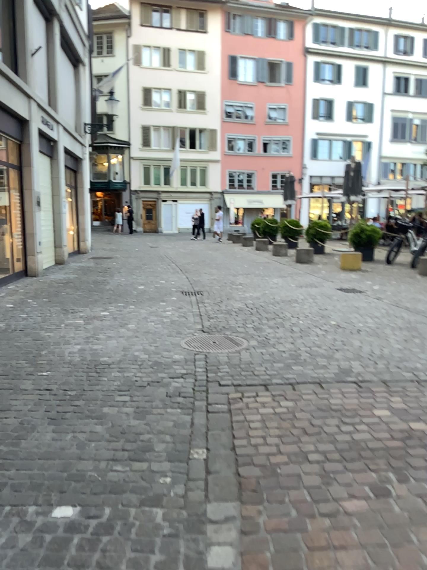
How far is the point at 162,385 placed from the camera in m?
3.60

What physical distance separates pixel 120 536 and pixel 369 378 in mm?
2429

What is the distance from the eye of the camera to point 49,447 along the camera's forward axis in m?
2.59

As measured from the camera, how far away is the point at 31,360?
412cm

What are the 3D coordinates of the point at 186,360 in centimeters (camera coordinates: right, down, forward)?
(-23, 74, 421)

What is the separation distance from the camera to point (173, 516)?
2006 mm

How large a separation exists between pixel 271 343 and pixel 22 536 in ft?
10.6

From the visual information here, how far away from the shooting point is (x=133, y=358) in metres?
4.25

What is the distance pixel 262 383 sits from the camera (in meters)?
3.63

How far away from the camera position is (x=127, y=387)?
11.6 ft

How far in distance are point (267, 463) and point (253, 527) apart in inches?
20.4

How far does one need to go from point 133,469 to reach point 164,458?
0.19m

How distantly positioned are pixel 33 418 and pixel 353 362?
2621mm

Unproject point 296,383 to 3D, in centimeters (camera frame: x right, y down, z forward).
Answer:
(64, 81, 361)

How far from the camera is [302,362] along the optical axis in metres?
4.11

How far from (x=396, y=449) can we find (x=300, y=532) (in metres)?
0.91

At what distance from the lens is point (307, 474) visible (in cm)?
232

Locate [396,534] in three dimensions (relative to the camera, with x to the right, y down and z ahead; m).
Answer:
(0.73, 1.01, 1.85)
